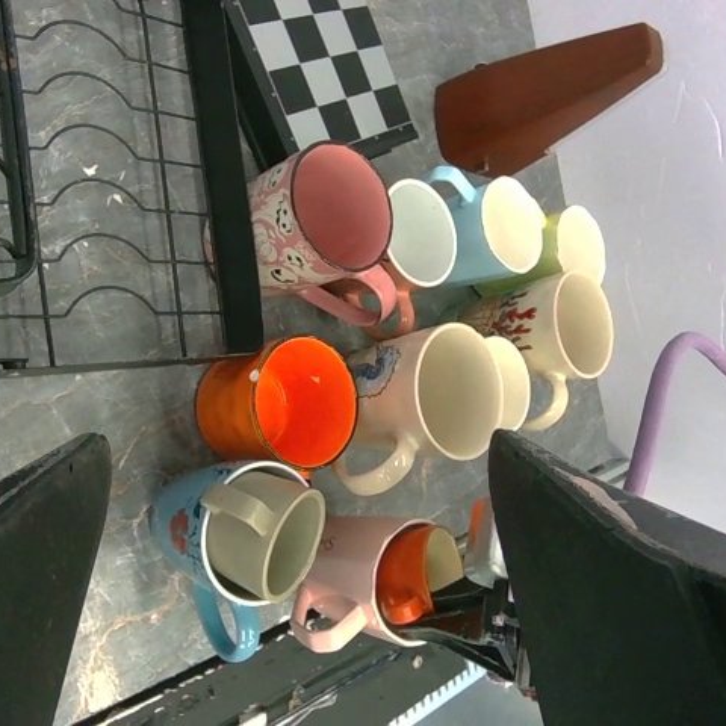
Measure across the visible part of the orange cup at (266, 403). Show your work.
Physical span ≈ 11.2 cm
Opposite edges: (195, 403), (356, 403)
Apparent span = 356 - 195 = 161 px
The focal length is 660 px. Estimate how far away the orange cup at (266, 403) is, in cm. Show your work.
Depth = focal length * physical span / apparent span = 660 * 11.2 / 161 = 45.9 cm
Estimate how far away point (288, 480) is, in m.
0.376
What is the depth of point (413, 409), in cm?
41.8
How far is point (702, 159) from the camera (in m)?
0.723
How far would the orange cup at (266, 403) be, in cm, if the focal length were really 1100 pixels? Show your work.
Depth = focal length * physical span / apparent span = 1100 * 11.2 / 161 = 76.5 cm
